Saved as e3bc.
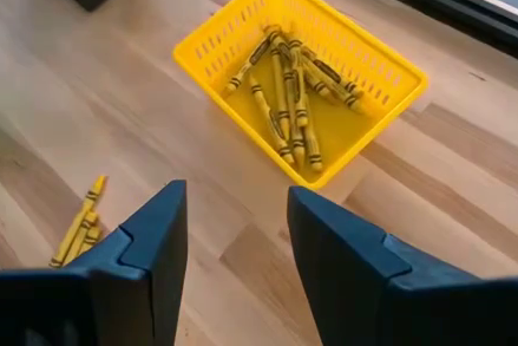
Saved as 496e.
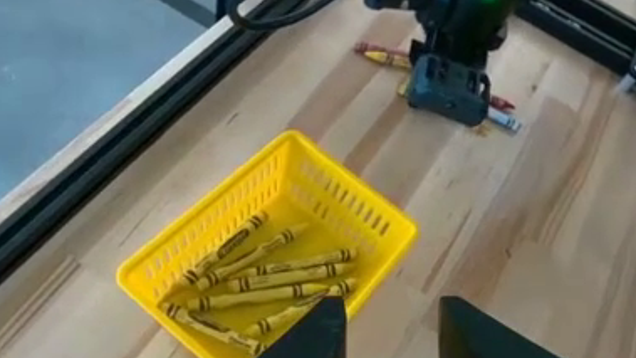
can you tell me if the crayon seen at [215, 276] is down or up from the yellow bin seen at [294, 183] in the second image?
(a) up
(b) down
b
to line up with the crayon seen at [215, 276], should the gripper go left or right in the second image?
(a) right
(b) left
b
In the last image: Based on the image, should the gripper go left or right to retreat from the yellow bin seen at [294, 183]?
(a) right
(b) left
a
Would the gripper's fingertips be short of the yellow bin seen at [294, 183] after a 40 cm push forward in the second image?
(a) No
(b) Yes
a
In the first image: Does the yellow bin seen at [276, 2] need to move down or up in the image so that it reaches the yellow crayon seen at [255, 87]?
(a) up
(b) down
b
